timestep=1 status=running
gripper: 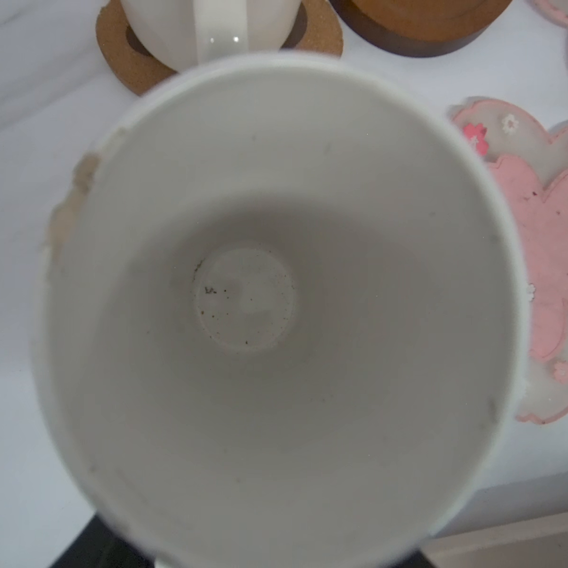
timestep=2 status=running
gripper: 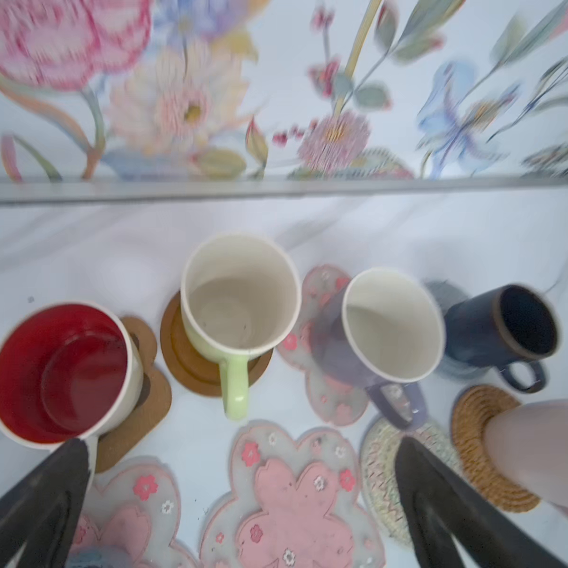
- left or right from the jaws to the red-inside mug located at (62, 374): left
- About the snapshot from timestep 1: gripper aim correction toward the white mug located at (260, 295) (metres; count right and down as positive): [0.01, -0.01]
